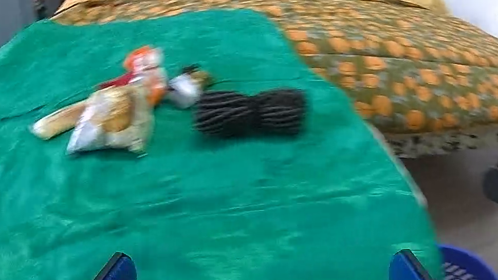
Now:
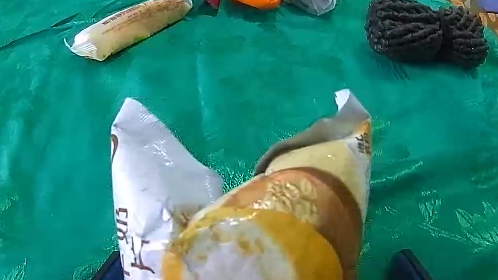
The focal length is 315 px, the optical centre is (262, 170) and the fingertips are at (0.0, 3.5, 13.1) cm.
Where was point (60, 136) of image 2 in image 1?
[19, 177]
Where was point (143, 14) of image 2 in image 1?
[75, 111]
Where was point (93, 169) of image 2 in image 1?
[29, 194]
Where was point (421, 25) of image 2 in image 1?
[227, 109]
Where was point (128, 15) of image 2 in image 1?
[64, 112]
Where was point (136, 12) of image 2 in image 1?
[69, 110]
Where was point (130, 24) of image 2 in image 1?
[67, 117]
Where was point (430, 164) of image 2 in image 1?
[188, 199]
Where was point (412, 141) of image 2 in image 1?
[188, 186]
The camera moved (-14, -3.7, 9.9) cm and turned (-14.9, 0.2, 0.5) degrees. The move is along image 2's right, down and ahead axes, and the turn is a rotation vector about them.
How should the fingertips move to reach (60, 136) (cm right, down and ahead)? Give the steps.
Match in image 1: (19, 177)
Lens distortion: too large to triangulate
Estimated depth ≈ 14.4 cm
Right of the camera ≈ -10.9 cm
Down from the camera ≈ -1.8 cm
Offset = (right, down, depth) − fingertips = (-10.9, -1.8, 14.4) − (0.0, 3.5, 13.1) = (-10.9, -5.3, 1.3) cm
Is that point where the fingertips would close? no
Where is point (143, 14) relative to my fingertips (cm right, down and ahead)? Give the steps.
Match in image 1: (75, 111)
Lens distortion: too large to triangulate
Estimated depth ≈ 18.8 cm
Right of the camera ≈ -8.3 cm
Down from the camera ≈ -10.8 cm
Offset = (right, down, depth) − fingertips = (-8.3, -10.8, 18.8) − (0.0, 3.5, 13.1) = (-8.3, -14.3, 5.7) cm
Is that point where the fingertips would close? no
